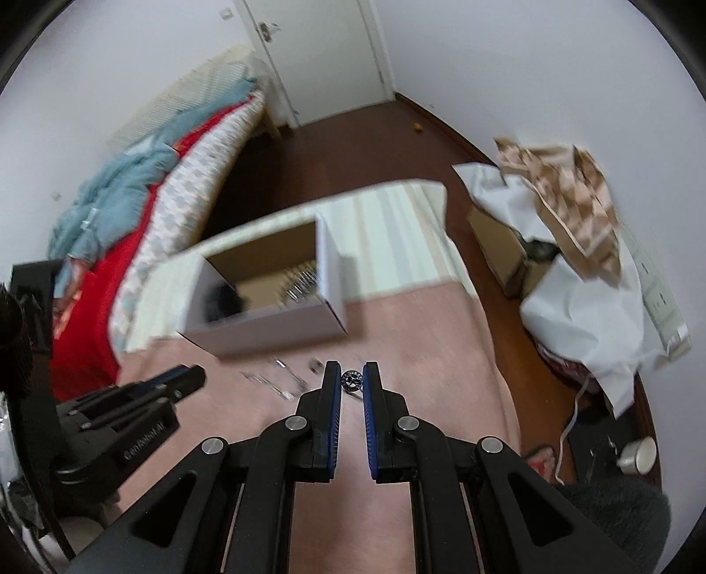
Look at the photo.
Operator: Guess how far the surface at (299, 87) is from the lens. Measure in centimetres.
Robot: 167.7 centimetres.
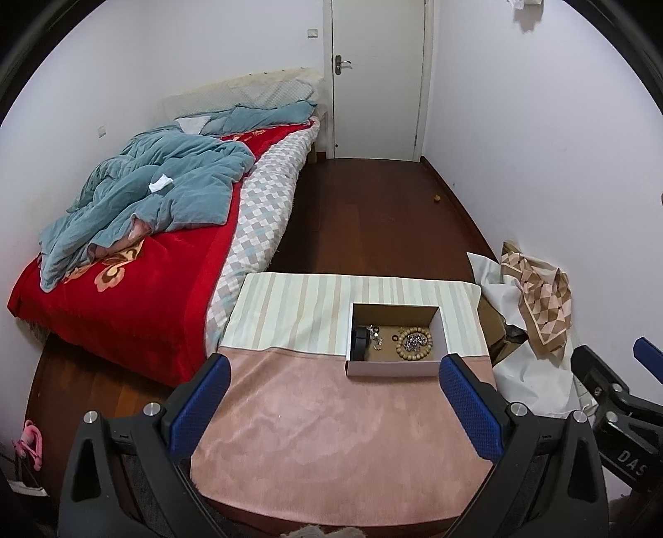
Operator: Guess how far the surface at (268, 315) is from the lens. Measure in centimetres.
Robot: 54.4 centimetres.
